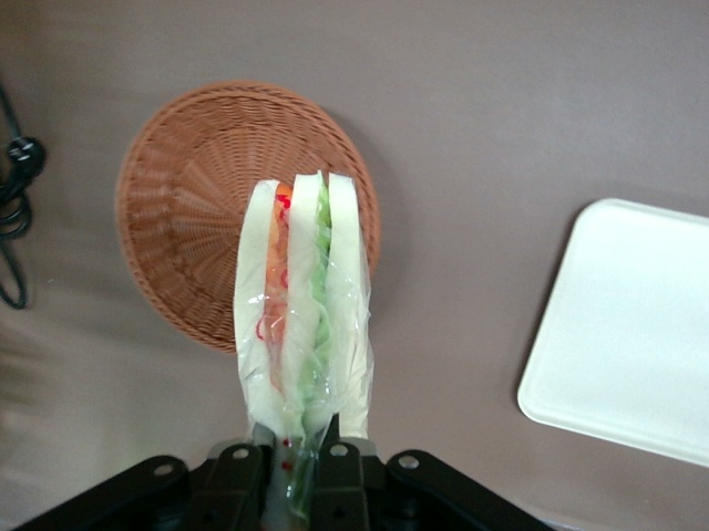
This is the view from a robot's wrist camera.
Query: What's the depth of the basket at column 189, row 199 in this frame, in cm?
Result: 50.2cm
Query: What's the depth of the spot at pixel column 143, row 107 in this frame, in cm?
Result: 49.8cm
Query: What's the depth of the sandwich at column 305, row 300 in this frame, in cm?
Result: 16.3cm
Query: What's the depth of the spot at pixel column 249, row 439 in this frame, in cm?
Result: 12.8cm
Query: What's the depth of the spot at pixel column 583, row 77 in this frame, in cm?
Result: 42.4cm
